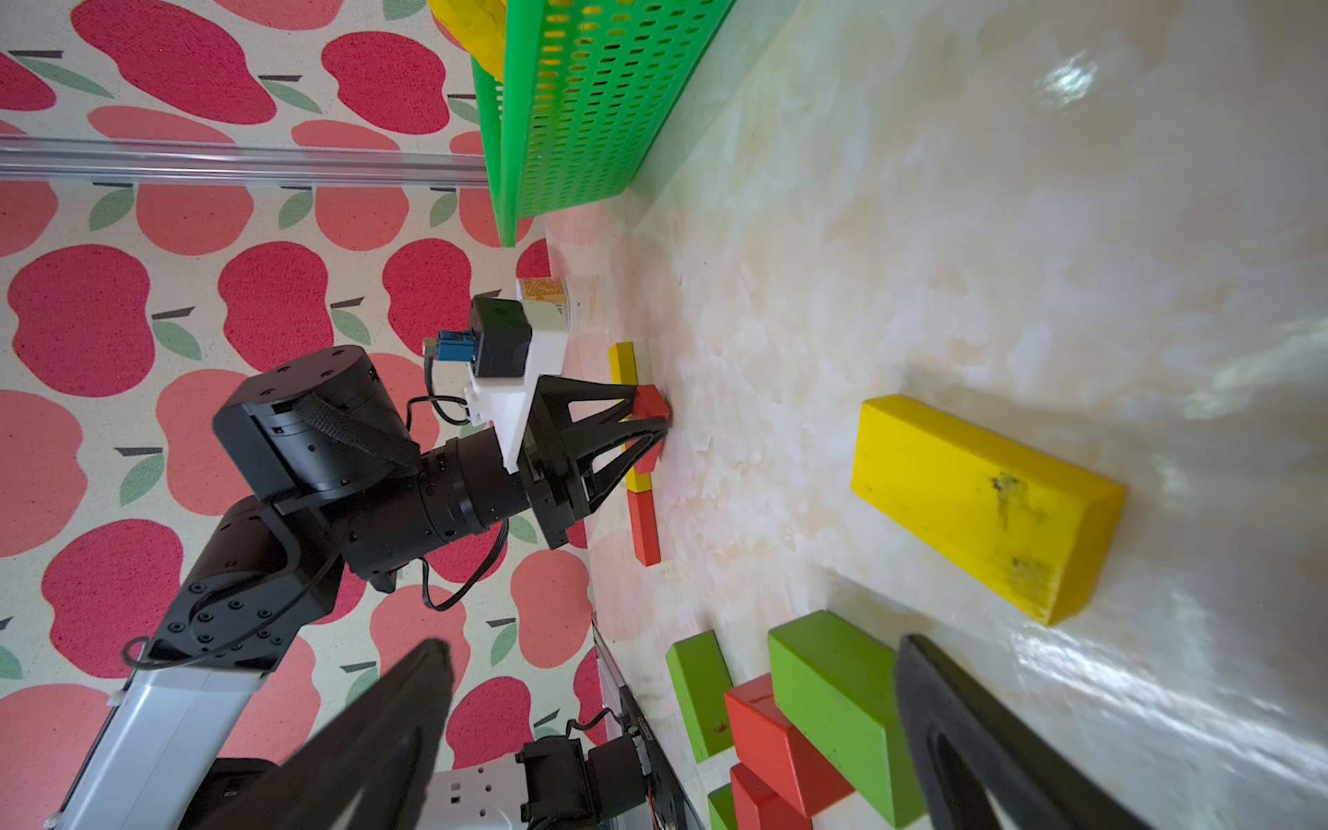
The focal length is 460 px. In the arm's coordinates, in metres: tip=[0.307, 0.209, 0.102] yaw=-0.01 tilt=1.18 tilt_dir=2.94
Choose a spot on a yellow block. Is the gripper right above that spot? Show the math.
Yellow block: at (1017, 514)
Going straight down, the gripper lands at: (945, 571)
Error right in the picture ≈ 0.014 m
Error up in the picture ≈ 0.023 m
Picture right, in the arm's axes = (cos(yaw), sin(yaw)) = (cos(-0.01), sin(-0.01)) = (1.000, -0.010)
Picture up, in the arm's axes = (-sin(yaw), cos(yaw)) = (0.010, 1.000)
Move = error right · picture right + error up · picture up = 0.014 · (1.000, -0.010) + 0.023 · (0.010, 1.000) = (0.014, 0.023) m
Goal = tip + move = (0.307, 0.209) + (0.014, 0.023) = (0.321, 0.232) m
Distance to move = √(0.014² + 0.023²) = 0.027 m
Lined up (within 0.02 m)? 0.027 ≥ 0.02, so no
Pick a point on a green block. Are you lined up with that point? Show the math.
Green block: at (832, 667)
Going straight down, the gripper lands at: (945, 571)
Error right in the picture ≈ -0.028 m
Error up in the picture ≈ -0.052 m
Picture right, in the arm's axes = (cos(yaw), sin(yaw)) = (cos(-0.01), sin(-0.01)) = (1.000, -0.010)
Picture up, in the arm's axes = (-sin(yaw), cos(yaw)) = (0.010, 1.000)
Move = error right · picture right + error up · picture up = -0.028 · (1.000, -0.010) + (-0.052) · (0.010, 1.000) = (-0.029, -0.052) m
Goal = tip + move = (0.307, 0.209) + (-0.029, -0.052) = (0.278, 0.157) m
Distance to move = √((-0.029)² + (-0.052)²) = 0.060 m
Lined up (within 0.02 m)? 0.060 ≥ 0.02, so no
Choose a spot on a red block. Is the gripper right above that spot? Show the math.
Red block: at (777, 753)
Going straight down, the gripper lands at: (945, 571)
Error right in the picture ≈ -0.048 m
Error up in the picture ≈ -0.109 m
Picture right, in the arm's axes = (cos(yaw), sin(yaw)) = (cos(-0.01), sin(-0.01)) = (1.000, -0.010)
Picture up, in the arm's axes = (-sin(yaw), cos(yaw)) = (0.010, 1.000)
Move = error right · picture right + error up · picture up = -0.048 · (1.000, -0.010) + (-0.109) · (0.010, 1.000) = (-0.049, -0.109) m
Goal = tip + move = (0.307, 0.209) + (-0.049, -0.109) = (0.258, 0.100) m
Distance to move = √((-0.049)² + (-0.109)²) = 0.120 m
Lined up (within 0.02 m)? 0.120 ≥ 0.02, so no
